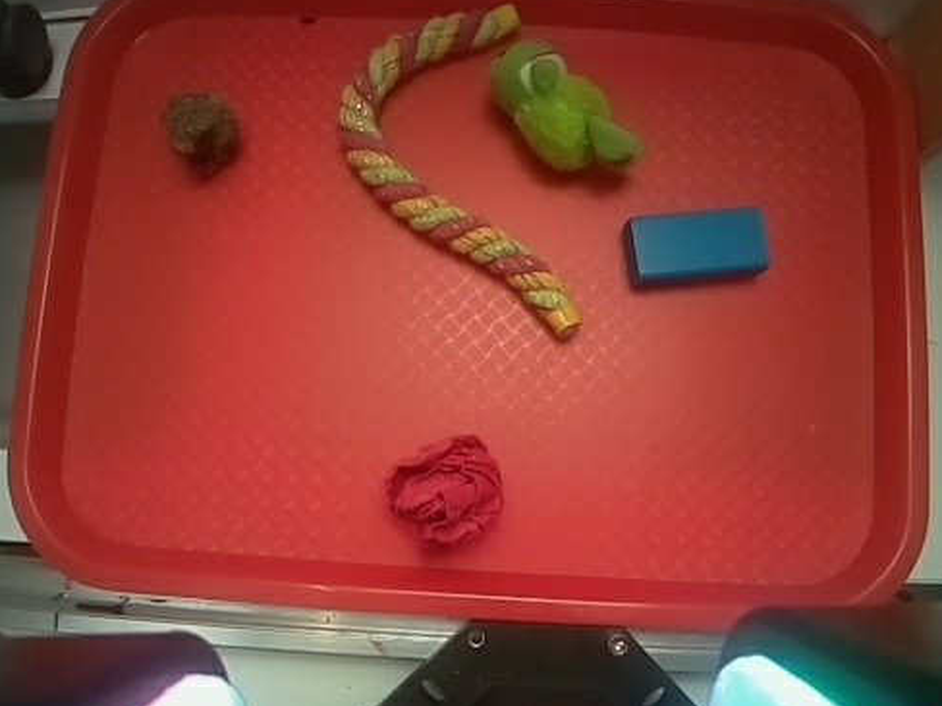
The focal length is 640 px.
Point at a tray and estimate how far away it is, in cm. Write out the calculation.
Position in the image: (879, 541)
Edges: (33, 266), (923, 322)
Apparent span = sqrt((923 - 33)^2 + (322 - 266)^2) = 892 px
True span ≈ 41.6 cm
Distance from the camera = focal length * true span / apparent span = 640 * 41.6 / 892 = 29.8 cm
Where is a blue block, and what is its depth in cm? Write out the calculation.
Position in the image: (697, 245)
Edges: (625, 254), (767, 238)
Apparent span = sqrt((767 - 625)^2 + (254 - 238)^2) = 143 px
True span ≈ 6.4 cm
Distance from the camera = focal length * true span / apparent span = 640 * 6.4 / 143 = 28.6 cm
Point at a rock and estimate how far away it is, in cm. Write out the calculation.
Position in the image: (203, 132)
Edges: (186, 95), (221, 164)
Apparent span = sqrt((221 - 186)^2 + (164 - 95)^2) = 77 px
True span ≈ 3.3 cm
Distance from the camera = focal length * true span / apparent span = 640 * 3.3 / 77 = 27.4 cm
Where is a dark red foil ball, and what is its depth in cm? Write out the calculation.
Position in the image: (446, 490)
Edges: (408, 520), (497, 462)
Apparent span = sqrt((497 - 408)^2 + (520 - 462)^2) = 106 px
True span ≈ 4.3 cm
Distance from the camera = focal length * true span / apparent span = 640 * 4.3 / 106 = 26.0 cm
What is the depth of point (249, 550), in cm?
28.9
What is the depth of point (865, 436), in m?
0.28
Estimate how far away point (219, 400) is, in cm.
29.3
